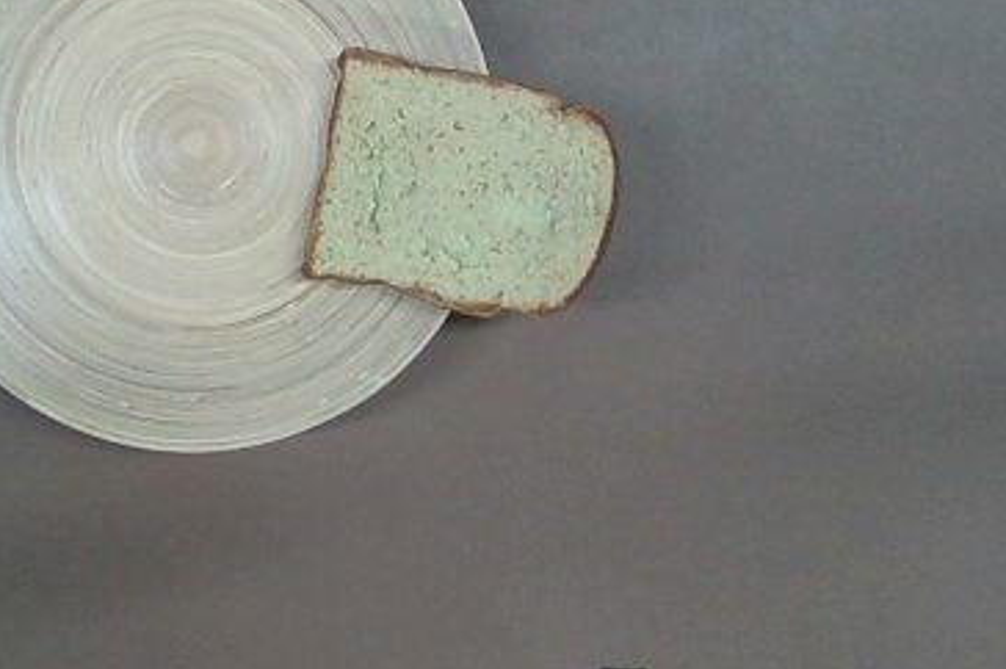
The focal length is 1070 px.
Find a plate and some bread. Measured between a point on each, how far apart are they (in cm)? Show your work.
Plate: pixel (120, 40), depth ≈ 54.5 cm
Bread: pixel (465, 194), depth ≈ 51.0 cm
Gap in the image plane ≈ 19.1 cm
Depth gap = 54.5 - 51.0 = 3.5 cm
Straight-line distance = √(gap in the image plane² + depth gap²) = √(19.1² + 3.5²) = 19.4 cm
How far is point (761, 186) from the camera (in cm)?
56.9
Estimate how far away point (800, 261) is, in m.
0.57
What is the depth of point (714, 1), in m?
0.56
